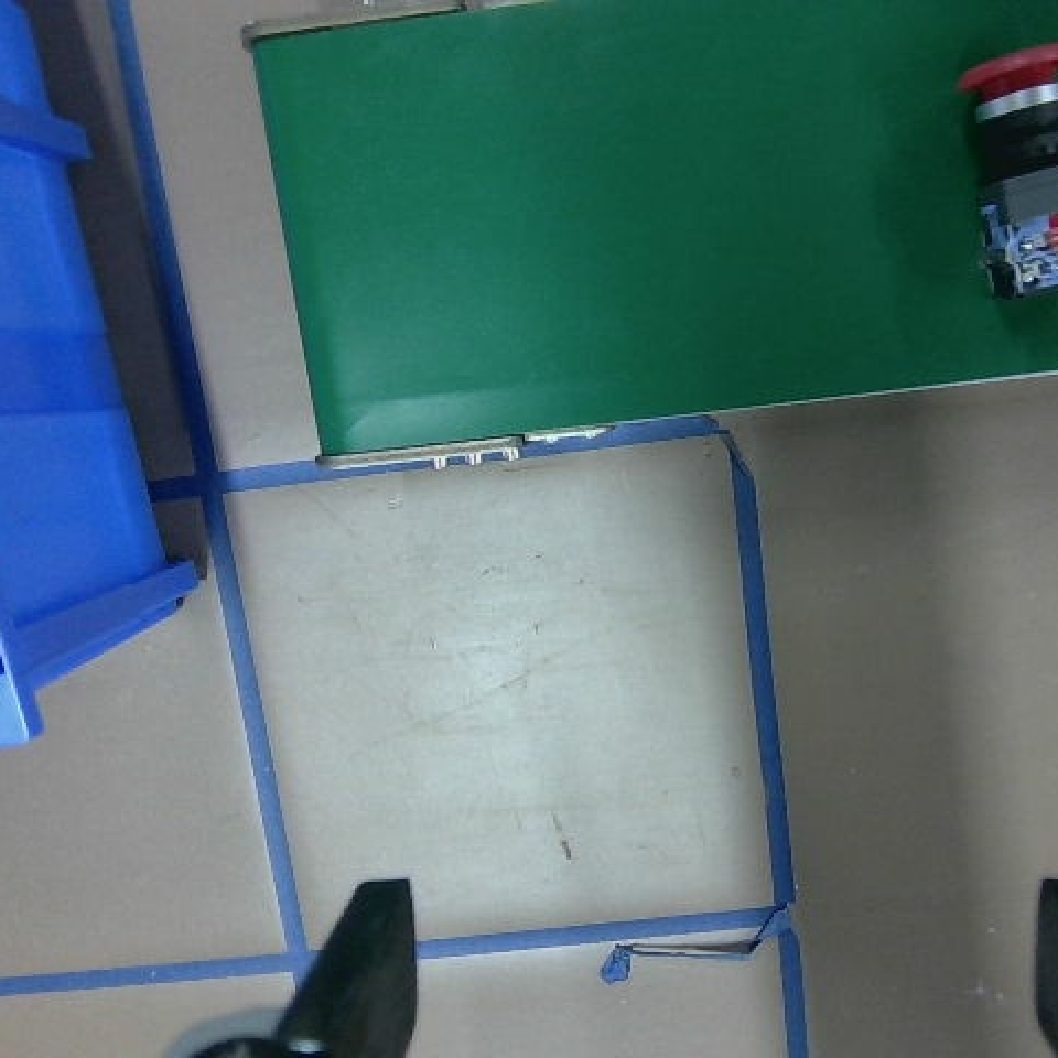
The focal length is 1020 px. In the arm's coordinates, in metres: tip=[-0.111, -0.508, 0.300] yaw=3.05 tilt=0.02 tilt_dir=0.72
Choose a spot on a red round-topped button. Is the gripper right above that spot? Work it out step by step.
Red round-topped button: at (1030, 67)
Where the gripper would land: (697, 574)
Error right in the picture ~ 0.113 m
Error up in the picture ~ 0.186 m
Picture right, in the arm's axes = (cos(yaw), sin(yaw)) = (cos(3.05), sin(3.05)) = (-0.996, 0.091)
Picture up, in the arm's axes = (-sin(yaw), cos(yaw)) = (-0.091, -0.996)
Move = error right * picture right + error up * picture up = 0.113 * (-0.996, 0.091) + 0.186 * (-0.091, -0.996) = (-0.129, -0.175) m
New position = tip + move = (-0.111, -0.508) + (-0.129, -0.175) = (-0.240, -0.683) m
Distance to move = sqrt((-0.129)**2 + (-0.175)**2) = 0.217 m
Lined up (within 0.02 m)? 0.217 >= 0.02, so no
